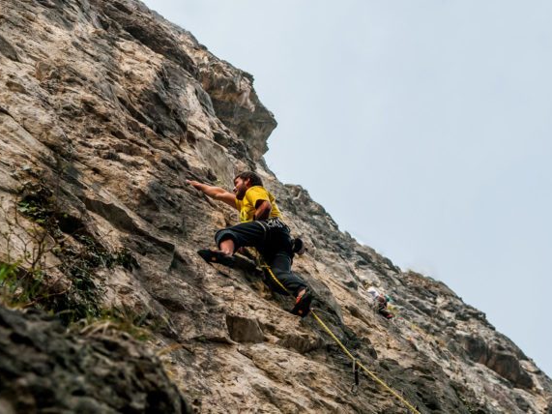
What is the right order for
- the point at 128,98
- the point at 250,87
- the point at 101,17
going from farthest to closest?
the point at 250,87
the point at 101,17
the point at 128,98

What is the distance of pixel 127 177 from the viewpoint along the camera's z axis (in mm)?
7844

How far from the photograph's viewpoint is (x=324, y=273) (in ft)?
46.7

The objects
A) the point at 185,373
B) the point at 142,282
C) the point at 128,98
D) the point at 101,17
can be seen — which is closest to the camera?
the point at 185,373

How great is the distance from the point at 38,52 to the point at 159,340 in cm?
580

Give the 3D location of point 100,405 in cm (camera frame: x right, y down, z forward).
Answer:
(-69, 78, 247)

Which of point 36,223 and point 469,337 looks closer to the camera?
point 36,223

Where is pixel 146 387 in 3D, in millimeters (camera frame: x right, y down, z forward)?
(-598, 832, 2885)

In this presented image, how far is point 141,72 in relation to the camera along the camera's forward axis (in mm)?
12116

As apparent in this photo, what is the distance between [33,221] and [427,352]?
13.6 metres

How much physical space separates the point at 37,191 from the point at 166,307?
159 cm

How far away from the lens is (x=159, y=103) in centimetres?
1166

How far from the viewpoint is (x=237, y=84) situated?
23086mm

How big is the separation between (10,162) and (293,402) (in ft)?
11.1

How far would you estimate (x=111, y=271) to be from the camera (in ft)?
17.9

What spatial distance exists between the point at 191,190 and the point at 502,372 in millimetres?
20922

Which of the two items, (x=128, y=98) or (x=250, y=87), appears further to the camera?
(x=250, y=87)

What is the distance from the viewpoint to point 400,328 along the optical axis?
665 inches

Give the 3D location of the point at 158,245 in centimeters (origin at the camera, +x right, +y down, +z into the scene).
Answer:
(-130, 42, 688)

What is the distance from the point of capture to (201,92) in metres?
16.2

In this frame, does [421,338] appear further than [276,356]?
Yes

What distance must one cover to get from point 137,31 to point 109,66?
4274mm

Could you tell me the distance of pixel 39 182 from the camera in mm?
5736
